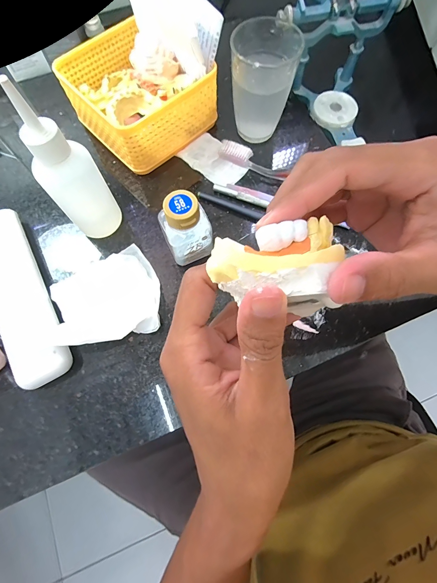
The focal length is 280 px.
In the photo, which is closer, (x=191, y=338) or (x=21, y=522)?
(x=191, y=338)

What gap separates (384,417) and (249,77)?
47.9 centimetres

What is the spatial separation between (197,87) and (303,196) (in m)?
0.24

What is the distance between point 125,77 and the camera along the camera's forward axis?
32.7 cm

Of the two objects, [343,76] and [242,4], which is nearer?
[343,76]

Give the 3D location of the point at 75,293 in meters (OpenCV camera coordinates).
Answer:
(-0.138, 0.002, 0.275)

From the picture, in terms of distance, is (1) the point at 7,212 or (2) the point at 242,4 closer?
(1) the point at 7,212

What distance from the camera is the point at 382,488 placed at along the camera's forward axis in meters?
0.27

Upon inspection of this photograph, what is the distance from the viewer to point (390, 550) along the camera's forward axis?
0.677 feet

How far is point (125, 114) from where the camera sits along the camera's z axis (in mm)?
304

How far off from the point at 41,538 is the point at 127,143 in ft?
3.67

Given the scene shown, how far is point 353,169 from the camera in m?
0.12

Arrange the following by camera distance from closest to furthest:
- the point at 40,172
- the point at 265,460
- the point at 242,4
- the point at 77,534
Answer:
1. the point at 265,460
2. the point at 40,172
3. the point at 242,4
4. the point at 77,534

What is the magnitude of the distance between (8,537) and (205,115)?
112.4 centimetres

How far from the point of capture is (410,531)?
0.694 ft

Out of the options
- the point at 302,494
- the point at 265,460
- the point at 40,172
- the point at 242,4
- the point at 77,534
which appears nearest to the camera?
the point at 265,460

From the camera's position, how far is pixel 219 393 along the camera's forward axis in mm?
133

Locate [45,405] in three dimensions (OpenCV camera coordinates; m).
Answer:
(-0.151, 0.100, 0.249)

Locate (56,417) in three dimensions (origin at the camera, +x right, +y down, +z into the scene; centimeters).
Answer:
(-14.0, 10.9, 24.5)

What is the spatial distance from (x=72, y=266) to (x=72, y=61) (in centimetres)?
22.4

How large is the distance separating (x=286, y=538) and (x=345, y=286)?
0.28 m

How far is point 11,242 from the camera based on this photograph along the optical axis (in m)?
0.28

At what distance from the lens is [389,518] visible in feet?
0.77
